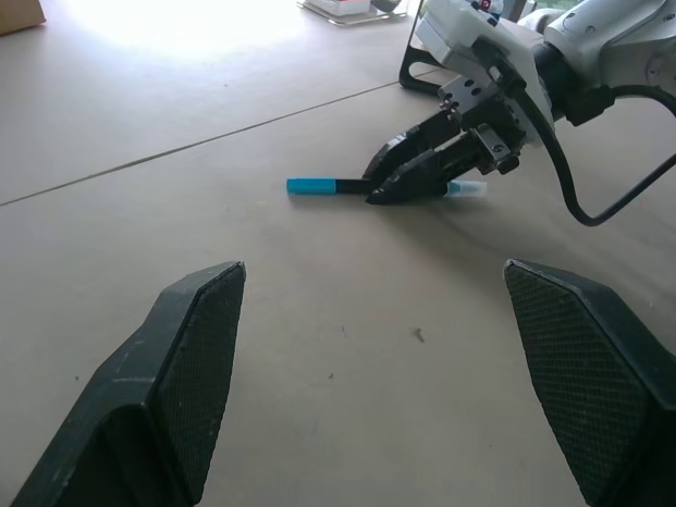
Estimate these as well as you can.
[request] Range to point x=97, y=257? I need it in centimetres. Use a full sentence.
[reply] Point x=97, y=257 has a depth from the camera of 23.0 centimetres.
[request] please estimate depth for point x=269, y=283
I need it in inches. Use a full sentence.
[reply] Point x=269, y=283 lies at roughly 9.2 inches from the camera.
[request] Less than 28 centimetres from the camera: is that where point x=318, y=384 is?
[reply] Yes
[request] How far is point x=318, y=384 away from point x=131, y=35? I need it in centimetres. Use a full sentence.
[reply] The real-world distance between point x=318, y=384 and point x=131, y=35 is approximately 41.5 centimetres.
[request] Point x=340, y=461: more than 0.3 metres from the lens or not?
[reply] No
